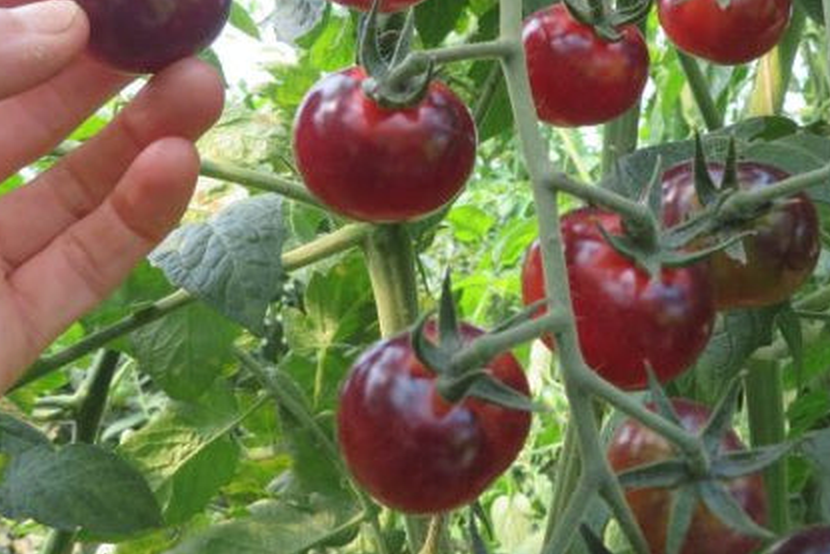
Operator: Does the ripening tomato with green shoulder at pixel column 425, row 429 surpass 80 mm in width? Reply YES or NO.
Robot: NO
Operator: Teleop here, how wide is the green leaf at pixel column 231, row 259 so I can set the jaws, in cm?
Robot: About 3 cm.
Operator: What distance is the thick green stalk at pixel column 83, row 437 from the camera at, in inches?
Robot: Roughly 22 in from the viewpoint.
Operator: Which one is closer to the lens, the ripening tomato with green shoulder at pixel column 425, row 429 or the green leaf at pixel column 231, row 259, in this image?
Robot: The ripening tomato with green shoulder is closest.
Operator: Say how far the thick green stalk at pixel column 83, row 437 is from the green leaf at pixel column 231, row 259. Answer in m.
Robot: Close to 0.15 m.
